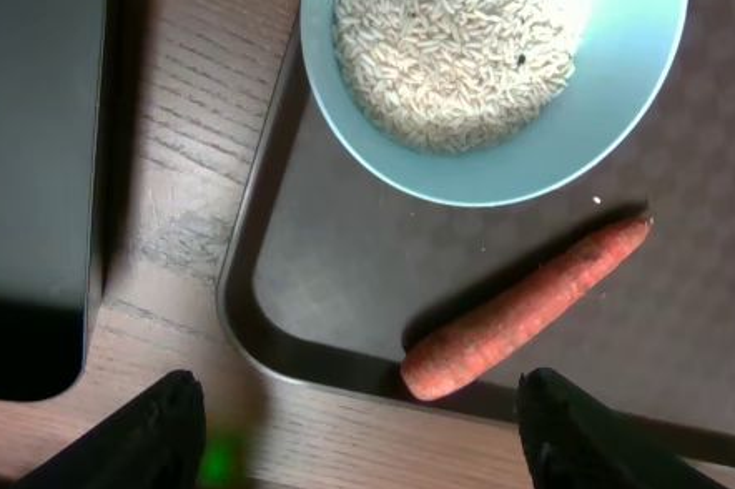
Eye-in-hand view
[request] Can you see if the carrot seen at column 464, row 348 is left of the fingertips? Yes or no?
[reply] No.
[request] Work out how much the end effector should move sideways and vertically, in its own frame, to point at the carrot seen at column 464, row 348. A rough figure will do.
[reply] The sideways and vertical offset from the gripper's axis to the carrot seen at column 464, row 348 is 2 inches right and 4 inches down.
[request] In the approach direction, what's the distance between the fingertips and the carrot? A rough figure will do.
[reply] For the fingertips to be even with the carrot, the arm must advance 5 inches.
